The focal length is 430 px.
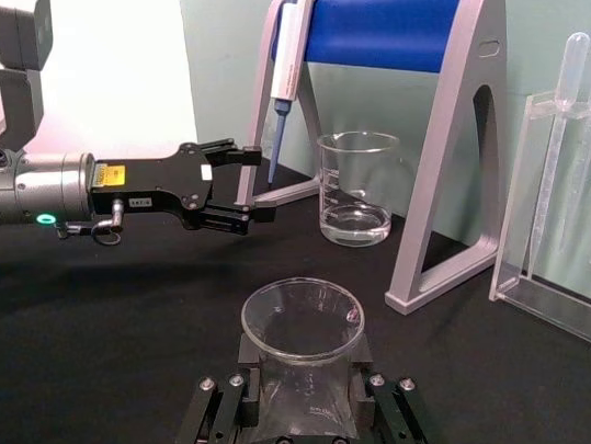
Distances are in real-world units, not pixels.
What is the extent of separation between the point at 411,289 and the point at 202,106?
2.653 ft

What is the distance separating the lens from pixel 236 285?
437 mm

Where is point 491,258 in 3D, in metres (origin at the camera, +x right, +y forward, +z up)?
(0.204, 0.453, -0.037)

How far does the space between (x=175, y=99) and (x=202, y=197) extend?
0.803 metres

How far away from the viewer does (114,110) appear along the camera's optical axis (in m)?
0.995

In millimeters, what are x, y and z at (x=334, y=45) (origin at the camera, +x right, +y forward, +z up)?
(41, 449, 186)

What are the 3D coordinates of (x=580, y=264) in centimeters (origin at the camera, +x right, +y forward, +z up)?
(26.6, 40.8, -4.0)

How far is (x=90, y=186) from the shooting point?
0.333 m

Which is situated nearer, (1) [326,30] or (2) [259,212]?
(2) [259,212]

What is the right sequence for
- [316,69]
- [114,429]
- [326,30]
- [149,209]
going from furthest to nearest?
[316,69] → [326,30] → [149,209] → [114,429]

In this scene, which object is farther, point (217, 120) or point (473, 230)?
point (217, 120)

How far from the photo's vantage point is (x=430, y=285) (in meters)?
0.407

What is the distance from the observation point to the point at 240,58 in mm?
825

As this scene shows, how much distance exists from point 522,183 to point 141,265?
385 millimetres

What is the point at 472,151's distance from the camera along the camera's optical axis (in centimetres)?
46.8

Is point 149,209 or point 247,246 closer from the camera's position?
point 149,209

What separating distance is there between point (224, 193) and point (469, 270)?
38.5 cm

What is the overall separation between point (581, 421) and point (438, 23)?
0.308 m

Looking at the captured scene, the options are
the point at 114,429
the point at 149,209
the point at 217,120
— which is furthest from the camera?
the point at 217,120

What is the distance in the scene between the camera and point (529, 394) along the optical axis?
1.011ft

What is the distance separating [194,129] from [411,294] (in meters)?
0.871

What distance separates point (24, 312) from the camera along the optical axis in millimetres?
399

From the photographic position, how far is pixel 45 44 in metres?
0.262
